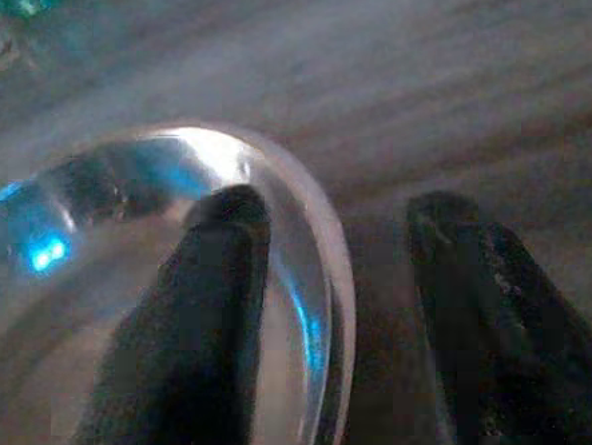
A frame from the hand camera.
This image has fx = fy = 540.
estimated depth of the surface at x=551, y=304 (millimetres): 73
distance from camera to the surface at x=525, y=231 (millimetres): 114
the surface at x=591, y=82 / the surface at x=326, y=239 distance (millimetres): 83
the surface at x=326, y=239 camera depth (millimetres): 111
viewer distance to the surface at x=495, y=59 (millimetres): 157
